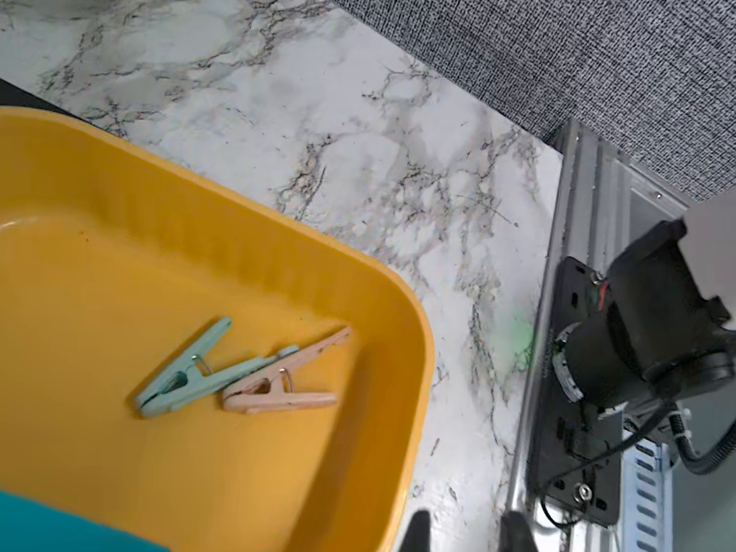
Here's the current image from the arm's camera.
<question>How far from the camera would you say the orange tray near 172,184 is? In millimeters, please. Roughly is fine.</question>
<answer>256</answer>
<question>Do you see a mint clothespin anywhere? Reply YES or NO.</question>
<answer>YES</answer>
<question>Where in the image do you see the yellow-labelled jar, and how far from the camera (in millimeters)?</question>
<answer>no yellow-labelled jar visible</answer>
